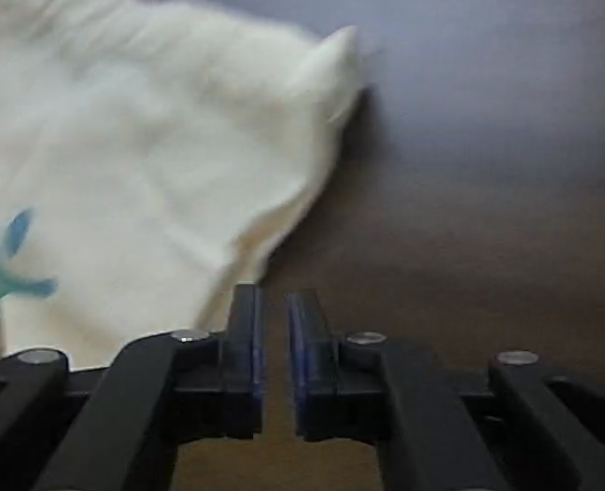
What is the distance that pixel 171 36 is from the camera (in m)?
0.279

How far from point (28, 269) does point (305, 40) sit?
14.0cm

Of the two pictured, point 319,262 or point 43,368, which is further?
point 319,262

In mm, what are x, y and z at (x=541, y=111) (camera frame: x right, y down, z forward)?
(84, -45, 233)

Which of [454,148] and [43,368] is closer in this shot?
[43,368]

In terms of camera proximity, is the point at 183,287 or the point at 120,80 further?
the point at 120,80

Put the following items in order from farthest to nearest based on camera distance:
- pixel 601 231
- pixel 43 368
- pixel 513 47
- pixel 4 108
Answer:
pixel 4 108 → pixel 513 47 → pixel 601 231 → pixel 43 368

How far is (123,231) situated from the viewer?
0.832 feet

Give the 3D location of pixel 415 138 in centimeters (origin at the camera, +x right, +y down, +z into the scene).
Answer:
(4.0, -3.7, 24.4)

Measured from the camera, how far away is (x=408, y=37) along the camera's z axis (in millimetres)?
264

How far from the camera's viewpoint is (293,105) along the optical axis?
245 millimetres

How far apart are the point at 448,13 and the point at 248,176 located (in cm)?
10.3

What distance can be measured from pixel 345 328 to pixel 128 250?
0.084m

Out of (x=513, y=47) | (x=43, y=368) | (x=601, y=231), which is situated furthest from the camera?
(x=513, y=47)

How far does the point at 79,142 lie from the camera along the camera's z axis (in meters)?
0.276

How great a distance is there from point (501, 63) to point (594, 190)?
2.46 inches

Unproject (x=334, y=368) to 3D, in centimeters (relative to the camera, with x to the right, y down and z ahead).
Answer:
(0.5, 2.0, 11.1)

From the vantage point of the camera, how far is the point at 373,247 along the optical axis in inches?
9.08

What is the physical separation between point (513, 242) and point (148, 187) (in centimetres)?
13.2

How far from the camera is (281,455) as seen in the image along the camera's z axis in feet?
0.687

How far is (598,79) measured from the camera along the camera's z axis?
23.1 cm

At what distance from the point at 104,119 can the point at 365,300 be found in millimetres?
133

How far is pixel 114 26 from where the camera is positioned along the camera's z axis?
296mm
